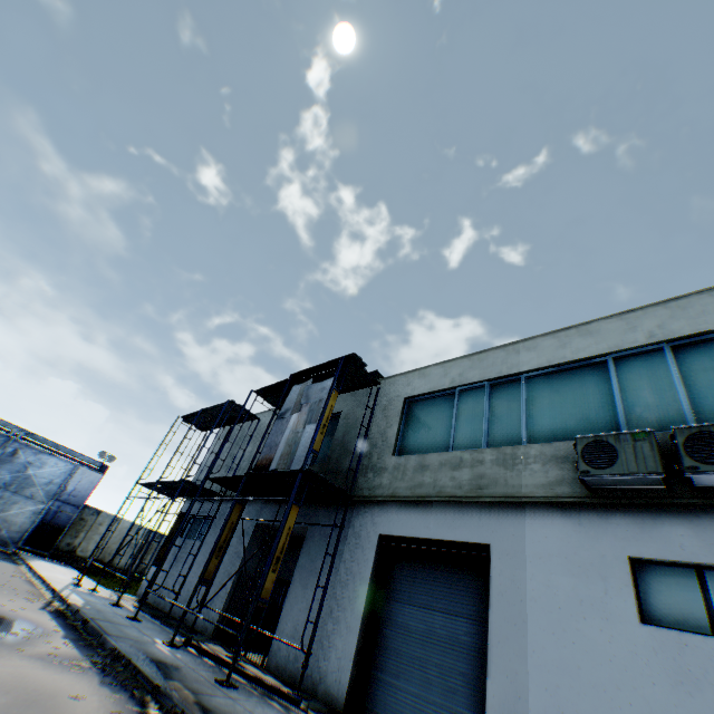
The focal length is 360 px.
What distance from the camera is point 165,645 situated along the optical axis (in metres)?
9.26

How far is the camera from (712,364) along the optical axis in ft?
25.4

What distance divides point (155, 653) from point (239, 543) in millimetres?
7065

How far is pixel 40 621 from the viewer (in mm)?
8547

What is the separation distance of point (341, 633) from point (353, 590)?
1003 mm

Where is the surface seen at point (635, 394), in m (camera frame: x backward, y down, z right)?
(-8.36, 0.88, 6.52)

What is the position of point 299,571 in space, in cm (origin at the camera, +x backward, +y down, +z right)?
(-1195, 719, -192)

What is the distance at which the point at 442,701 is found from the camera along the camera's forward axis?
757 centimetres

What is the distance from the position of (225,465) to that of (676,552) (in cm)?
1908

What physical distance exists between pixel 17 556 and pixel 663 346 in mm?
30811

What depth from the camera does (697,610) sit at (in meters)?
5.90

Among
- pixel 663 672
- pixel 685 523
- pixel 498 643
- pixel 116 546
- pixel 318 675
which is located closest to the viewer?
pixel 663 672

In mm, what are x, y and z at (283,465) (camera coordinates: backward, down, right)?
(-11164, 3402, -2285)

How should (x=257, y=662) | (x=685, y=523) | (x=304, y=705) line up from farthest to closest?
(x=257, y=662) → (x=304, y=705) → (x=685, y=523)

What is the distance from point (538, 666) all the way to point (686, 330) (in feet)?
25.7

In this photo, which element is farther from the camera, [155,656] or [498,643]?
[155,656]

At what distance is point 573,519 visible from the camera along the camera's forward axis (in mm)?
7680

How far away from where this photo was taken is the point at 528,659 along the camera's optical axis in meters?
6.81

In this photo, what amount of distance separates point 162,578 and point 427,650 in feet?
49.7

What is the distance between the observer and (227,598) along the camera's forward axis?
1364cm

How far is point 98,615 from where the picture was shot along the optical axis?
10.3m

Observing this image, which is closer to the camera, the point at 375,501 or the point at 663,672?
the point at 663,672

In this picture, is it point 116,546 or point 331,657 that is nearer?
point 331,657
